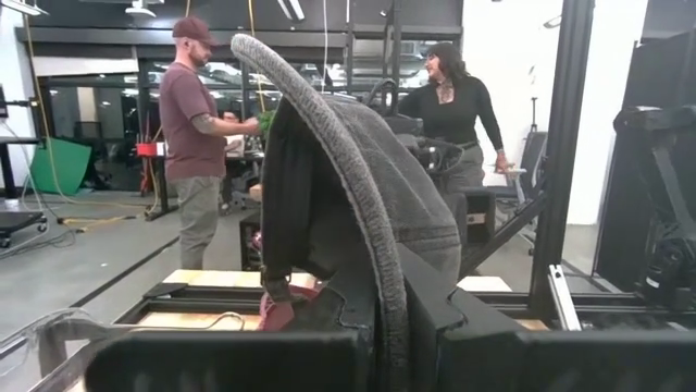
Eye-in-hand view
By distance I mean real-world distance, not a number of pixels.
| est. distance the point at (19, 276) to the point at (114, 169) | 2.33 m |
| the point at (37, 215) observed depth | 3.34 m |
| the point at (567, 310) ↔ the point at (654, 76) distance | 2.61 m |
